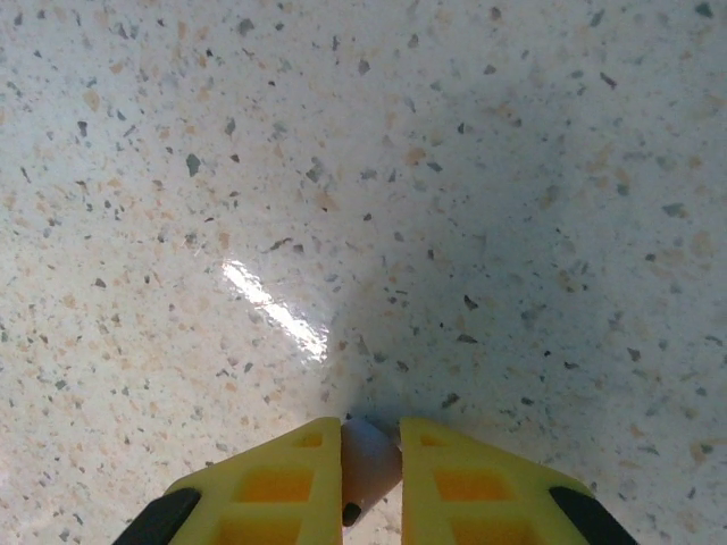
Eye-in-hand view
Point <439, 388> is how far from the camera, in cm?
9.3 centimetres

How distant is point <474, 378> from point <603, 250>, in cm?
3.5 centimetres

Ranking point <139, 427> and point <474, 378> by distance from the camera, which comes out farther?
point <139, 427>

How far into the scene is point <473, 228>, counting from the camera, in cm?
8.3 centimetres

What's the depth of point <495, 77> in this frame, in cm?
7.5 centimetres

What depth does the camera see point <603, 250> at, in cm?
7.8 centimetres

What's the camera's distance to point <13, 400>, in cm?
12.5 centimetres

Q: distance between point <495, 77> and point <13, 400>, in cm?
14.9 centimetres

